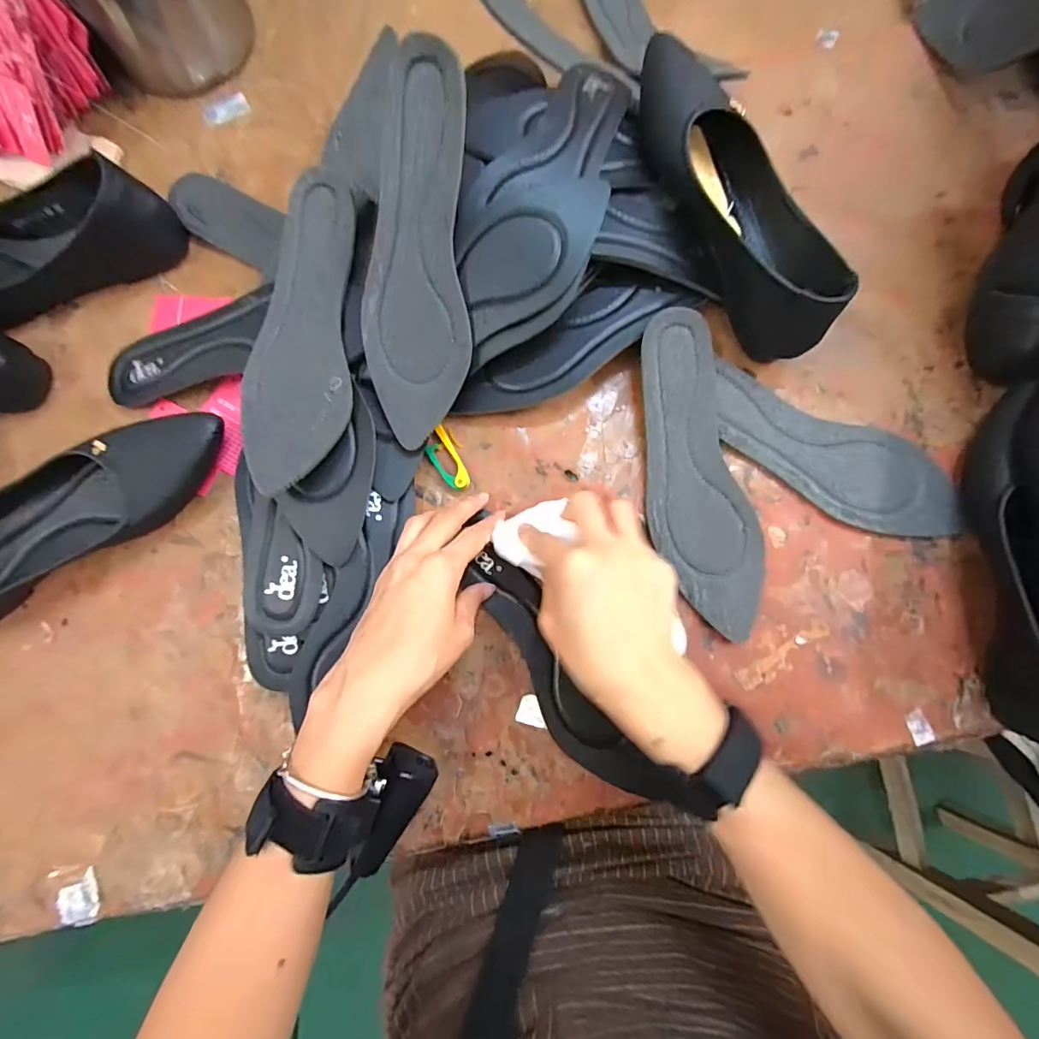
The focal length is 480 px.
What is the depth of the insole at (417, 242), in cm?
32.9
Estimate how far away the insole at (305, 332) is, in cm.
35.9
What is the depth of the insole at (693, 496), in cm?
36.2
